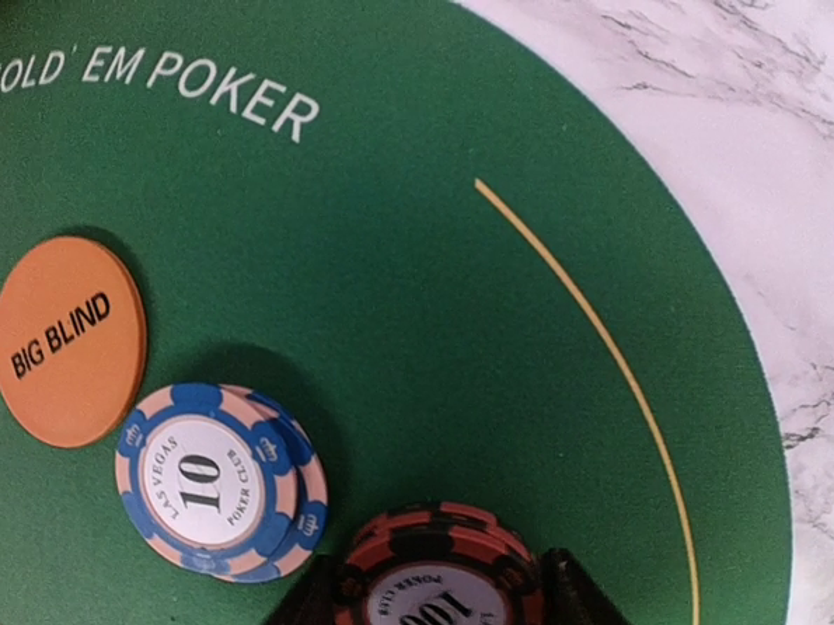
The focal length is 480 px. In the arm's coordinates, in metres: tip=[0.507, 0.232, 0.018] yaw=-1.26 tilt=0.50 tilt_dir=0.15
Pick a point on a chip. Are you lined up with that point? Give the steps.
Chip: at (206, 479)
Where the gripper would land: (442, 577)
Offset right in the picture ≈ -0.047 m
Offset up in the picture ≈ 0.024 m
Picture right, in the arm's axes = (cos(yaw), sin(yaw)) = (cos(-1.26), sin(-1.26)) = (0.306, -0.952)
Picture up, in the arm's axes = (-sin(yaw), cos(yaw)) = (0.952, 0.306)
Move = offset right × picture right + offset up × picture up = -0.047 × (0.306, -0.952) + 0.024 × (0.952, 0.306) = (0.008, 0.052) m
Goal = tip + move = (0.507, 0.232) + (0.008, 0.052) = (0.515, 0.284) m
Distance to move = √(0.008² + 0.052²) = 0.053 m
Lined up (within 0.02 m)? 0.053 ≥ 0.02, so no
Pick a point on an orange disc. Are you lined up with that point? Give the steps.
Orange disc: at (73, 318)
Where the gripper would land: (442, 577)
Offset right in the picture ≈ -0.084 m
Offset up in the picture ≈ 0.056 m
Picture right, in the arm's axes = (cos(yaw), sin(yaw)) = (cos(-1.26), sin(-1.26)) = (0.306, -0.952)
Picture up, in the arm's axes = (-sin(yaw), cos(yaw)) = (0.952, 0.306)
Move = offset right × picture right + offset up × picture up = -0.084 × (0.306, -0.952) + 0.056 × (0.952, 0.306) = (0.028, 0.097) m
Goal = tip + move = (0.507, 0.232) + (0.028, 0.097) = (0.535, 0.329) m
Distance to move = √(0.028² + 0.097²) = 0.101 m
Lined up (within 0.02 m)? 0.101 ≥ 0.02, so no
